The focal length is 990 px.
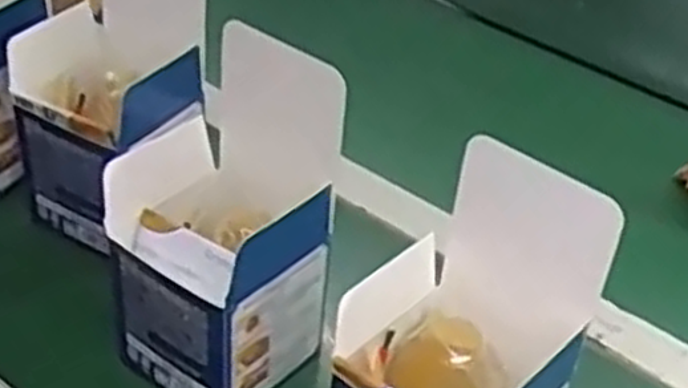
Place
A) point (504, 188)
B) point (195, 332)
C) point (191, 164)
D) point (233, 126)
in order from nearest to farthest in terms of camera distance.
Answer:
point (504, 188) < point (195, 332) < point (191, 164) < point (233, 126)

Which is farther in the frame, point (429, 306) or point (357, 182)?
point (357, 182)

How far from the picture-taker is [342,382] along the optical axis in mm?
441

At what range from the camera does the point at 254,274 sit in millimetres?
484

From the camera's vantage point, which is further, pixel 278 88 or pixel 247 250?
pixel 278 88

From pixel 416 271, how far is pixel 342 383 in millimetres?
67

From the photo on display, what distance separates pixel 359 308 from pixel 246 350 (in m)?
0.09

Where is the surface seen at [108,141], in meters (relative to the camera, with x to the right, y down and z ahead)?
(-0.137, -0.030, 0.590)

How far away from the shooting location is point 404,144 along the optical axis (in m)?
1.22

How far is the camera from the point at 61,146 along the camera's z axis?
0.60 metres

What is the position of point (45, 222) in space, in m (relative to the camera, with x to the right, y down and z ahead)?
(-0.185, 0.018, 0.628)

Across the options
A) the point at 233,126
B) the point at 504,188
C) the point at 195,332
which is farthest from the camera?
the point at 233,126

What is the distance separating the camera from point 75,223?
24.65 inches

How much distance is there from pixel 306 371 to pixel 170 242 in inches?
4.71

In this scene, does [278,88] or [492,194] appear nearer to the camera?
[492,194]

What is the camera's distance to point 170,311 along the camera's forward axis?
0.50 meters

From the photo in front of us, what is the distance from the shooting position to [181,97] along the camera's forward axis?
2.052 feet

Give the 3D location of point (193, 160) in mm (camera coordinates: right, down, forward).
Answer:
(-82, -18, 546)

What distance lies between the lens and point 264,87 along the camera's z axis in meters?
0.55

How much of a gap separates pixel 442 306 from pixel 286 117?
162 mm

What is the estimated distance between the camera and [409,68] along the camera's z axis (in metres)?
1.14

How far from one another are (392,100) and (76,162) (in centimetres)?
61.3

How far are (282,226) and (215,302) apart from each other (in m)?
0.05
